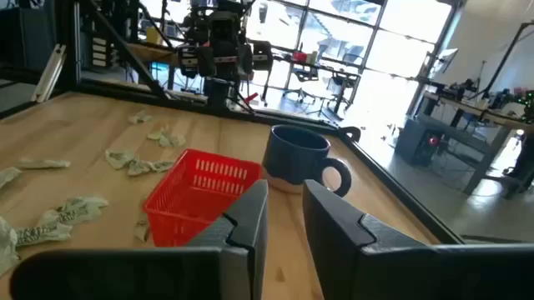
<question>camera to the red latticed basket at column 209, row 178 distance pls
I need it in inches.</question>
<answer>15.7</answer>
<question>What direction, left or right, puts the gripper in line with the red latticed basket at column 209, row 178?</question>
<answer>left</answer>
